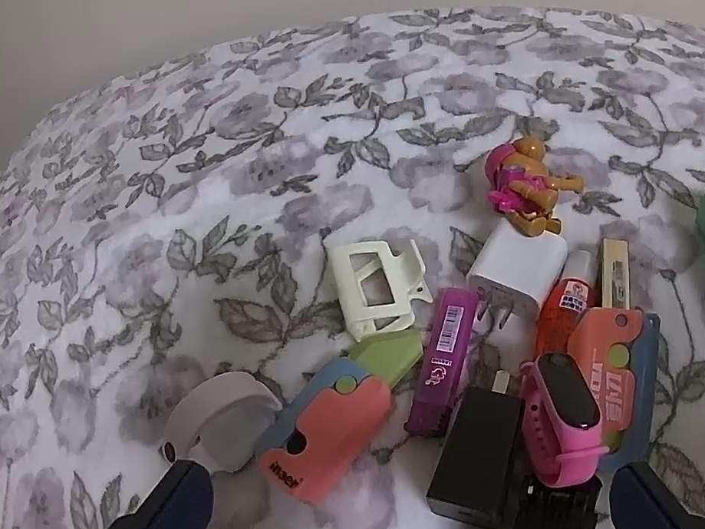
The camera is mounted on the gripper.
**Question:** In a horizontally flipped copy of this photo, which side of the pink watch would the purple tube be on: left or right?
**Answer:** right

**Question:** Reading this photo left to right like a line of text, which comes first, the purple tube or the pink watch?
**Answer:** the purple tube

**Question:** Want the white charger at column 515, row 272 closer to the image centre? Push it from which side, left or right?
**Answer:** right

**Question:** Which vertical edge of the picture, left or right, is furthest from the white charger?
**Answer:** left

